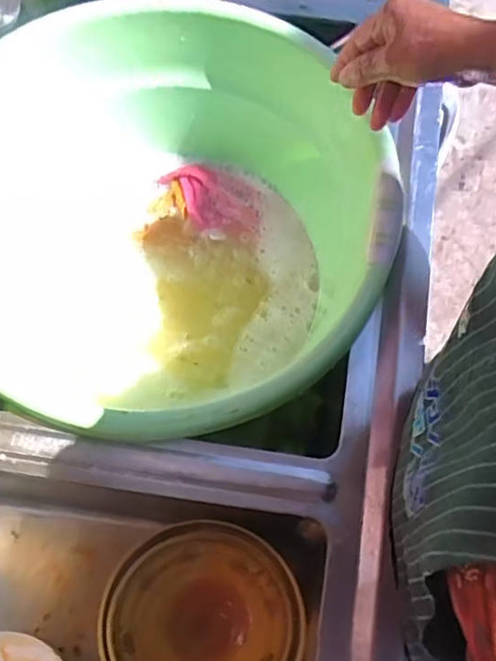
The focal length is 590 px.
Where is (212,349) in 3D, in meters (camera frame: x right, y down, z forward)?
(-0.043, 0.026, 0.708)

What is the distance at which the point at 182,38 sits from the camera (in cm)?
69.7

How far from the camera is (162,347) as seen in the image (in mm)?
706

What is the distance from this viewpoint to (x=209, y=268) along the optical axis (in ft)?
2.457

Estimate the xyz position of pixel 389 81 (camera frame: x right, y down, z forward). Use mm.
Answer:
(116, -199, 522)

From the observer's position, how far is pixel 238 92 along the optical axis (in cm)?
72.9

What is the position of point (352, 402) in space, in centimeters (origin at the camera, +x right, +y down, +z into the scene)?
(9.2, 6.6, 51.8)

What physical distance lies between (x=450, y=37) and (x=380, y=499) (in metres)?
0.359

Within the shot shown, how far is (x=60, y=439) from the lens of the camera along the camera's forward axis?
491mm

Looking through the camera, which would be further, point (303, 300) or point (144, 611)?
point (303, 300)

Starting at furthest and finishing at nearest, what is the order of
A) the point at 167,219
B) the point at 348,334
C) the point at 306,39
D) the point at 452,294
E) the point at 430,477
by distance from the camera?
the point at 452,294 > the point at 167,219 > the point at 306,39 > the point at 348,334 > the point at 430,477

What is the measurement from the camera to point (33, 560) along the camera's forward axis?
0.670 metres

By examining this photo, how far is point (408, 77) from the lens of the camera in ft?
1.669

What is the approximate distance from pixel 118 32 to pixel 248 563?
23.12 inches

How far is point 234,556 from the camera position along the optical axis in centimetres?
57.2

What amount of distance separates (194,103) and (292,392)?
0.413m

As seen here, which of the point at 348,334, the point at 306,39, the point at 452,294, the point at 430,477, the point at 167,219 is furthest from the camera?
the point at 452,294

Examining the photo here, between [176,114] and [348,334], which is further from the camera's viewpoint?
[176,114]

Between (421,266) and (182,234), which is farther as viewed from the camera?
(182,234)

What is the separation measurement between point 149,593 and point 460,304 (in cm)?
105.2

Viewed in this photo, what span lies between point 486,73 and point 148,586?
1.736ft

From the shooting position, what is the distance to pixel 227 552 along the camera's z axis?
0.573 m

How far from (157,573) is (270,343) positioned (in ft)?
0.960
